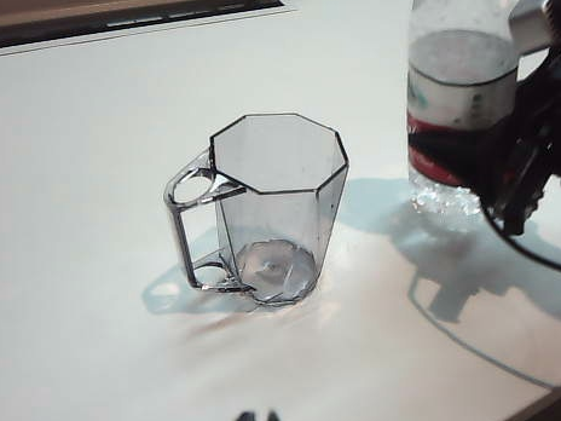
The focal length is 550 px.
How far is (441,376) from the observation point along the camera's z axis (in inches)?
12.69

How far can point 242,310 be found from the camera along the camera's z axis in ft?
1.166

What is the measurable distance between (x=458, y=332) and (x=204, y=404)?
164 millimetres

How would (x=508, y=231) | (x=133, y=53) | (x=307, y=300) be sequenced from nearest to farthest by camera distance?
(x=508, y=231) < (x=307, y=300) < (x=133, y=53)

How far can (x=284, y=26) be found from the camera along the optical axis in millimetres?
680

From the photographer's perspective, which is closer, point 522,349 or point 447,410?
point 447,410

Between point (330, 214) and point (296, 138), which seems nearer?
point (330, 214)

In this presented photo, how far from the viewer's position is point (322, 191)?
29.2 cm

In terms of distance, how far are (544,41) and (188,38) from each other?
451mm

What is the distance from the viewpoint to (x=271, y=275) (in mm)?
339

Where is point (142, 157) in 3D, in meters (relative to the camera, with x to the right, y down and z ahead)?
(-0.116, -0.044, 0.472)

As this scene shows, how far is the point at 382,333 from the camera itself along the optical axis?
34.4 centimetres

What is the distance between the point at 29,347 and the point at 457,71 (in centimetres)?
29.8

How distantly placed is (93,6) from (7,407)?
1.740 feet

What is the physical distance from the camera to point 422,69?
0.331 metres

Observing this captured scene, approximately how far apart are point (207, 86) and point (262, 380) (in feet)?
1.110

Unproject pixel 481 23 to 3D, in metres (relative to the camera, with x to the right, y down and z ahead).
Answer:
(0.112, -0.104, 0.302)

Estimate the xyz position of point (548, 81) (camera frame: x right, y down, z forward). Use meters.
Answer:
(0.156, -0.075, 0.313)

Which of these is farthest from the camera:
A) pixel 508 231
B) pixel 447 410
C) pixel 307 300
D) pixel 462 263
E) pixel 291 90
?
pixel 291 90

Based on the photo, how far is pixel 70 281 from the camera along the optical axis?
36.9cm

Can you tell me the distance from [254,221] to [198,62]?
34.8cm

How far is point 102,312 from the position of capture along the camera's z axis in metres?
0.351

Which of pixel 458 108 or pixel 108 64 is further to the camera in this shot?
pixel 108 64
